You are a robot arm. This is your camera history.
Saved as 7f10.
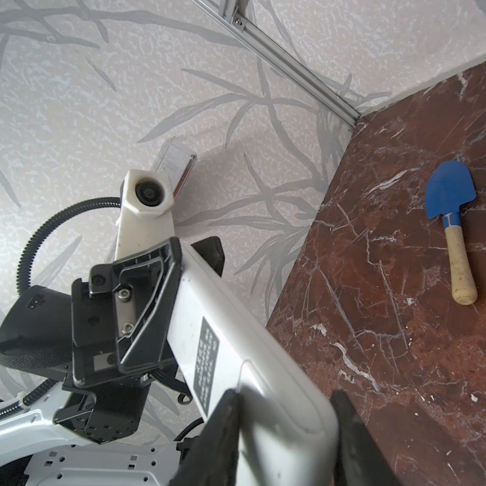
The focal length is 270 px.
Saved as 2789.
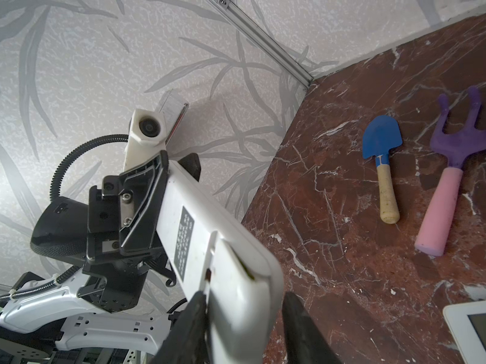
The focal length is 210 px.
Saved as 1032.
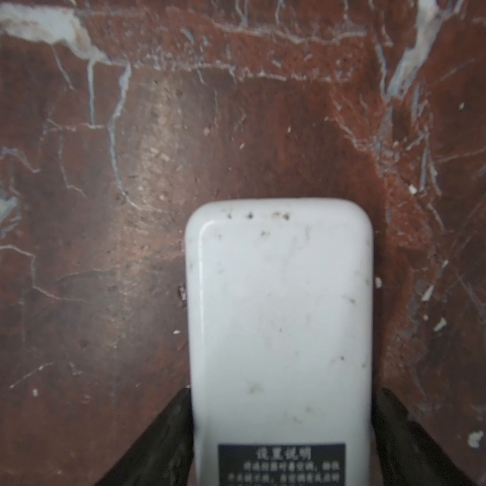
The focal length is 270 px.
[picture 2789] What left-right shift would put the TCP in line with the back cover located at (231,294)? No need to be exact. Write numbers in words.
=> left by three millimetres
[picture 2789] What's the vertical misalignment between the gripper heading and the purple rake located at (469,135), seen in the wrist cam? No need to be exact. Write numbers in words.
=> up by twenty-two millimetres
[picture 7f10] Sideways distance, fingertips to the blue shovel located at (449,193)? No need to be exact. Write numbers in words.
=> right by two hundred thirty millimetres
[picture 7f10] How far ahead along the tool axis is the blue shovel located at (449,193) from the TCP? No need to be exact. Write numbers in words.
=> two hundred ninety-two millimetres
